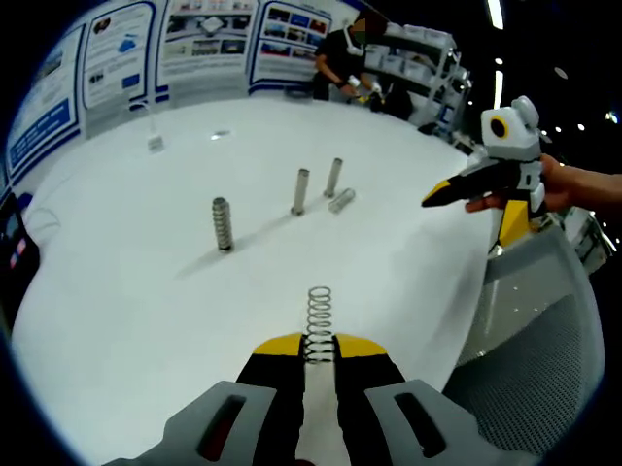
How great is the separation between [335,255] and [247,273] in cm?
9.2

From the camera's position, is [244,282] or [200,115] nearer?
[244,282]

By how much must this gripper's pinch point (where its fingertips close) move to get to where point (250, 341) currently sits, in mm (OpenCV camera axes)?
(-52, 20, 21)

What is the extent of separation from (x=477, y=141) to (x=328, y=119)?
5946 millimetres

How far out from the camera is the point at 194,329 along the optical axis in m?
0.131

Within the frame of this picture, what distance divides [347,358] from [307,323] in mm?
82

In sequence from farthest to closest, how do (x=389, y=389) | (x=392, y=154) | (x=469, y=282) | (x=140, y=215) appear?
1. (x=392, y=154)
2. (x=469, y=282)
3. (x=140, y=215)
4. (x=389, y=389)

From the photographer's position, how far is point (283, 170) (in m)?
0.326

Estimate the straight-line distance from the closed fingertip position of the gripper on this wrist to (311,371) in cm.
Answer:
4.2

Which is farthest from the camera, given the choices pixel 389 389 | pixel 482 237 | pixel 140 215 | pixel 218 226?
pixel 482 237

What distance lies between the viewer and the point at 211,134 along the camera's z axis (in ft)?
1.353

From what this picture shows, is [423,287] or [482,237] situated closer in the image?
[423,287]

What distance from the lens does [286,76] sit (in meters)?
1.873

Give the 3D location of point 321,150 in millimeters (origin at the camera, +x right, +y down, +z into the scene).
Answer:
(15, -189, 422)

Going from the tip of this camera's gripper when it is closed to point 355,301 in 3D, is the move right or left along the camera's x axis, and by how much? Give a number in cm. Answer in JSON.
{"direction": "right", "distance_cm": 3.4}

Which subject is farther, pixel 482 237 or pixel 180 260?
pixel 482 237

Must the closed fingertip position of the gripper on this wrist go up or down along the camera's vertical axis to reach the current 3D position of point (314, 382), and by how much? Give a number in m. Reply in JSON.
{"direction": "down", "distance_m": 0.046}

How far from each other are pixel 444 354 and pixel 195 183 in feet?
1.230

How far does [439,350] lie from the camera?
0.493 feet

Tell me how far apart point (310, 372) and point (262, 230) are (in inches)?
5.94

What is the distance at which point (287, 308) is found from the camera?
163 mm

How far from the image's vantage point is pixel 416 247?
0.252 meters

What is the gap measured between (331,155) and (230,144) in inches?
8.53

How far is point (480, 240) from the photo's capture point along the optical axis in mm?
312

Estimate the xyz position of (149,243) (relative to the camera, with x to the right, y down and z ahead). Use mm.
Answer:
(-181, 6, 173)

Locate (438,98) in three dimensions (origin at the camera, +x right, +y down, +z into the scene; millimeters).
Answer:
(1823, -2040, 2093)

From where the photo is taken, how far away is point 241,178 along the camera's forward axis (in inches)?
11.37
